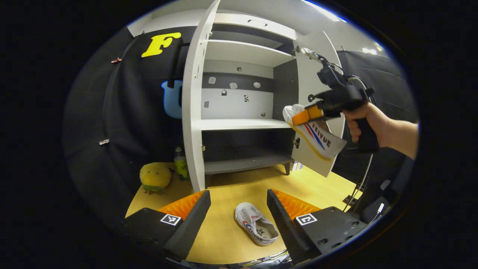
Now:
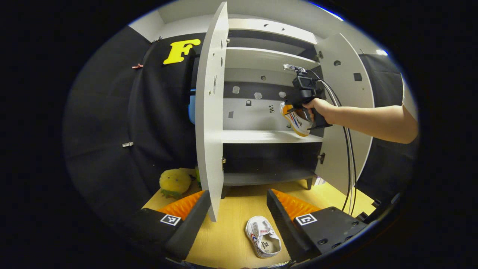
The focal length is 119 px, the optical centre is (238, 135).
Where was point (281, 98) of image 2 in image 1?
[256, 88]
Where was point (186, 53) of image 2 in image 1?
[165, 45]
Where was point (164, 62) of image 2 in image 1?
[142, 55]
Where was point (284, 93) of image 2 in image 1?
[259, 83]
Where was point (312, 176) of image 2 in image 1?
[288, 161]
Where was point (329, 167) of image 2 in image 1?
[305, 151]
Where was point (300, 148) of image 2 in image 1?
[275, 134]
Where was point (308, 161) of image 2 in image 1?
[284, 146]
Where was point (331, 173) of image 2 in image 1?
[308, 156]
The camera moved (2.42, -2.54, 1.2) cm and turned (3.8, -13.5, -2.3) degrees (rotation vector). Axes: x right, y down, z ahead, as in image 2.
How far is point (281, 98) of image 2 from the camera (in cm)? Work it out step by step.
In image 1: (256, 88)
Lens distortion: too large to triangulate
Estimated depth ~ 66.2 cm
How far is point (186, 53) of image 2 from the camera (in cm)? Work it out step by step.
In image 1: (165, 45)
Lens distortion: too large to triangulate
Estimated depth ~ 65.5 cm
